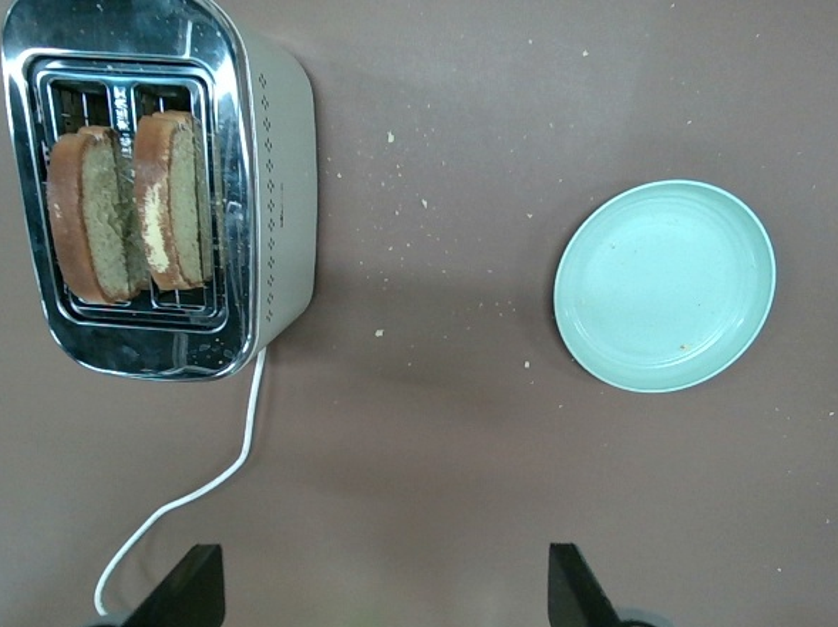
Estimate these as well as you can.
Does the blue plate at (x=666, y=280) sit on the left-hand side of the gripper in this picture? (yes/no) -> no
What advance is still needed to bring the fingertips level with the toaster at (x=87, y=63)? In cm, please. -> 17.9 cm
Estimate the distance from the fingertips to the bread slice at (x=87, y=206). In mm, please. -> 272 mm
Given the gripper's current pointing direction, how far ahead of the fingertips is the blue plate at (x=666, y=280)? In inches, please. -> 14.3 in
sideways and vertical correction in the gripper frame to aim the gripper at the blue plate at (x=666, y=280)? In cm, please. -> 23.8 cm to the right, then 9.4 cm up
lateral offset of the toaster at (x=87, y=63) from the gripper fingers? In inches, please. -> 7.4 in to the left
